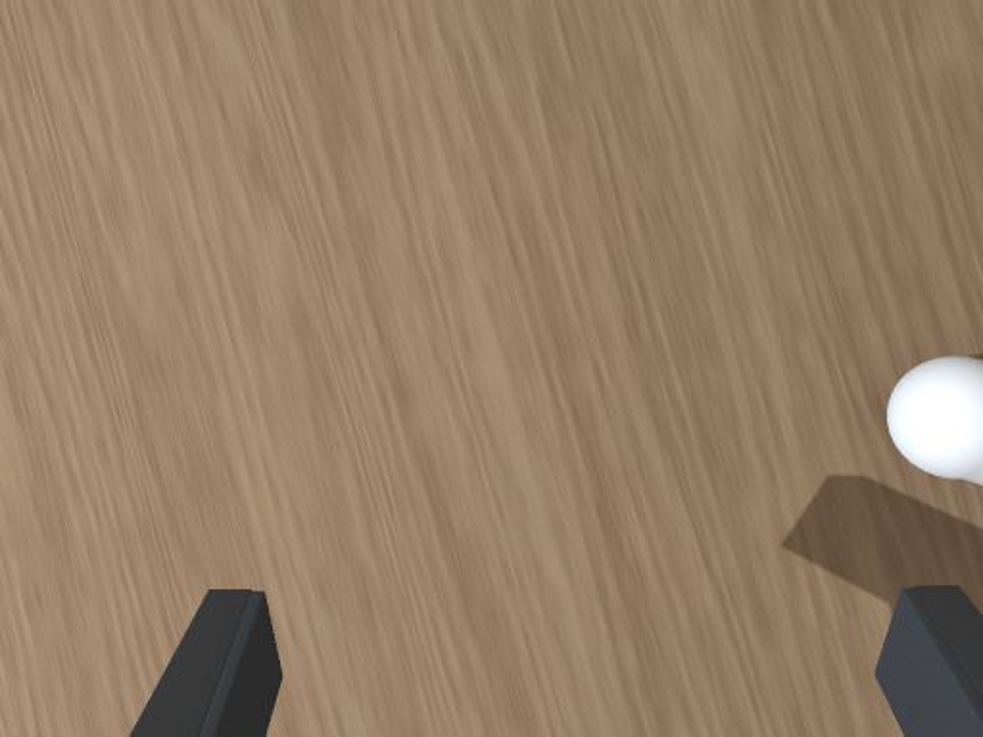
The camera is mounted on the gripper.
**Question:** Which direction along each gripper axis, and how far, to get the fingertips on point (135, 705), in inches? Use a full sentence.
**Answer:** Using the gripper's own axes, the move from the fingertips to point (135, 705) is 4.4 inches left, 4.1 inches down and 2.6 inches forward.

**Question:** Where does point (791, 434) sit laterally compared with the fingertips, in inches? Use a full sentence.
**Answer:** The left/right displacement of point (791, 434) relative to the tool tip is 2.4 inches right.

**Question:** Sideways distance, fingertips to point (227, 570), in inches? Use a full sentence.
**Answer:** I need to move sideways to line up with point (227, 570), and the move is 3.3 inches left.

**Question:** How much reach is still needed along the approach axis to get level with point (227, 570), in inches? Use a full sentence.
**Answer:** Along the gripper's pointing direction, point (227, 570) lies ahead of the fingertips by 3.2 inches.

